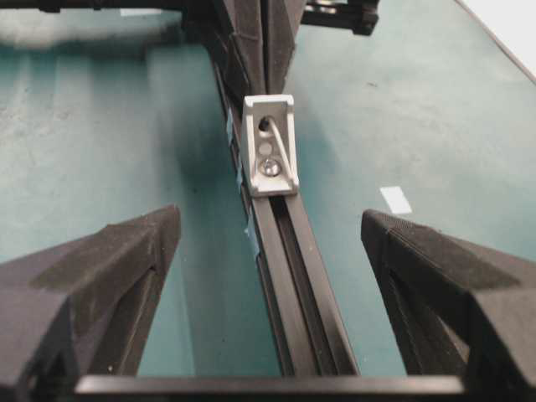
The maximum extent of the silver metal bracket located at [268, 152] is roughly 3.8 cm.
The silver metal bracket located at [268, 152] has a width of 2.2 cm.
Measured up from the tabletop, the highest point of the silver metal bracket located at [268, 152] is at 6.3 cm.
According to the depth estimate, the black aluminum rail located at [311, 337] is 16.7 cm from the camera.
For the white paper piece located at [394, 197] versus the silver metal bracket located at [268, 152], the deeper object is the white paper piece.
